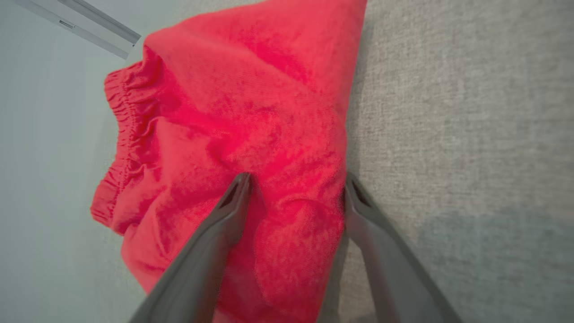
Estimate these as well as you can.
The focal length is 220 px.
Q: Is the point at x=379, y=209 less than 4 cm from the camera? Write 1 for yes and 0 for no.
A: 0
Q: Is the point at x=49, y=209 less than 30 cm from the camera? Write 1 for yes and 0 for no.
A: 0
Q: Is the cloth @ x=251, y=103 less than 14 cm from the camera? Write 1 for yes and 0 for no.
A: 1
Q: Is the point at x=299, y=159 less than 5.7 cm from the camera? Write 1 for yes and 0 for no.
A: 0
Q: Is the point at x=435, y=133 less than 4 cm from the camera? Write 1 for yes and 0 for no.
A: 0
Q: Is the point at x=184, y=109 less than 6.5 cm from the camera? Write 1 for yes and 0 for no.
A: 0
